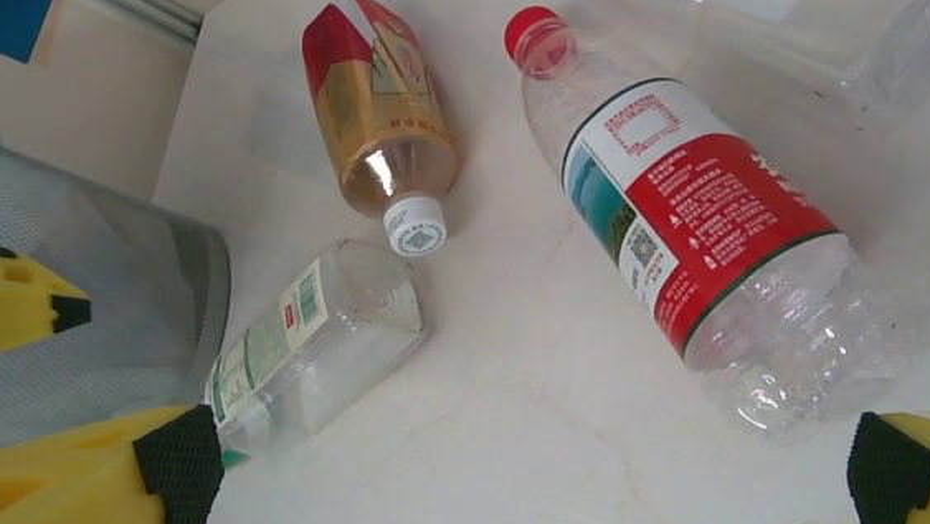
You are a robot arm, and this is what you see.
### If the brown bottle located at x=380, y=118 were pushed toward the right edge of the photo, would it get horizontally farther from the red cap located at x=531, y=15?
no

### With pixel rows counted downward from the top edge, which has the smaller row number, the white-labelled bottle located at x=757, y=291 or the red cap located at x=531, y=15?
the red cap

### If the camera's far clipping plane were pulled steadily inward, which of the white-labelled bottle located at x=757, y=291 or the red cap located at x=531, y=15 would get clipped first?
the red cap

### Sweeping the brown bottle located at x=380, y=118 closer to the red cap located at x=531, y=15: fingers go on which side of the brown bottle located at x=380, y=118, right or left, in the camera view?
left

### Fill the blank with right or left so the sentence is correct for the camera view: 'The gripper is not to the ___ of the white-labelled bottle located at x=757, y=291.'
right

